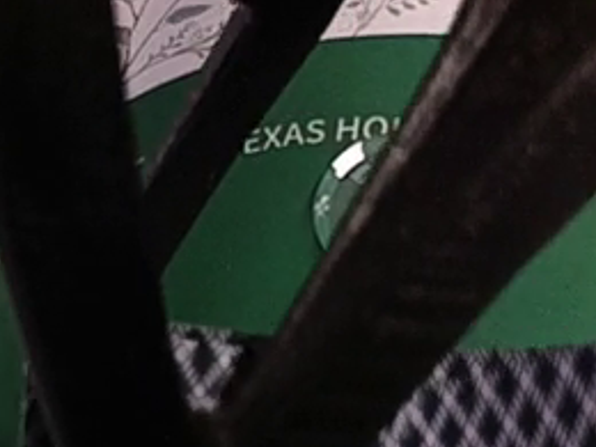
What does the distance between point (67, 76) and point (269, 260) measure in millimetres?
243

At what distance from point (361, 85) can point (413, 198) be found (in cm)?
26.1

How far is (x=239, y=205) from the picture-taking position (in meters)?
0.300

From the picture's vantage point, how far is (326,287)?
0.192ft

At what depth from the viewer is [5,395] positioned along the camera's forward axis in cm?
29.3

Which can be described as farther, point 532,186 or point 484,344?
point 484,344

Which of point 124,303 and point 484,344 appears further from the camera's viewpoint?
point 484,344

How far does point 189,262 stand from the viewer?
0.295 m

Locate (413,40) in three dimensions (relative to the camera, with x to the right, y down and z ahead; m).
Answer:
(0.047, -0.076, 0.314)

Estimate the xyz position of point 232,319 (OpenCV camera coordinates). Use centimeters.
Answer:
(-2.3, 3.4, 27.7)

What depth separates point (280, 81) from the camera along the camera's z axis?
127 mm

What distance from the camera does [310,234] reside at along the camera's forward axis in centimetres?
28.4

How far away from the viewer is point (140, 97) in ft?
1.135

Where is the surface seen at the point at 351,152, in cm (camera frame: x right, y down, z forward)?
(2.0, -2.7, 29.2)

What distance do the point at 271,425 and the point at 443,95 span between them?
28 millimetres

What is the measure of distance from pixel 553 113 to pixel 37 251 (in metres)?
0.035

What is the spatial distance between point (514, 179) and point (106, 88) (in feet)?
0.092

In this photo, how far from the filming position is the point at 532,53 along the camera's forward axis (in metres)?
0.051

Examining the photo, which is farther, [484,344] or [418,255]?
[484,344]

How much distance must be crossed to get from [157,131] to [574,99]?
295mm

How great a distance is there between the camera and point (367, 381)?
0.192ft
